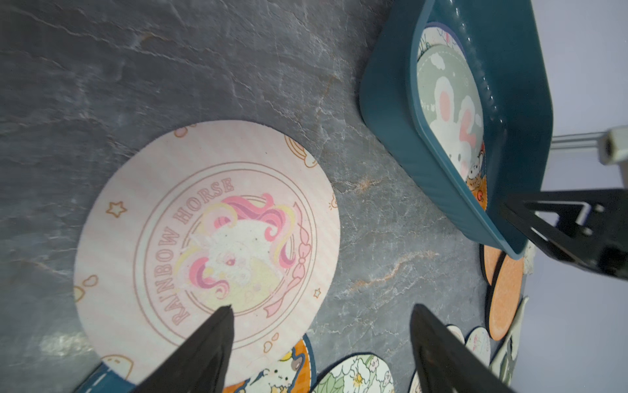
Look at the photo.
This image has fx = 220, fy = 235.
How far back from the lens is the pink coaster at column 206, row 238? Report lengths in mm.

Estimated at 151 mm.

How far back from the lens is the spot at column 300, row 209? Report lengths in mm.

Estimated at 188 mm.

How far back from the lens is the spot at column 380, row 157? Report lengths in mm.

Estimated at 242 mm.

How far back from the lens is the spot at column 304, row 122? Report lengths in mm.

Estimated at 186 mm.

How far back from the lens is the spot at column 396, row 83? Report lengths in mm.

Estimated at 164 mm.

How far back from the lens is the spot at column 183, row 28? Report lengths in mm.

Estimated at 135 mm.

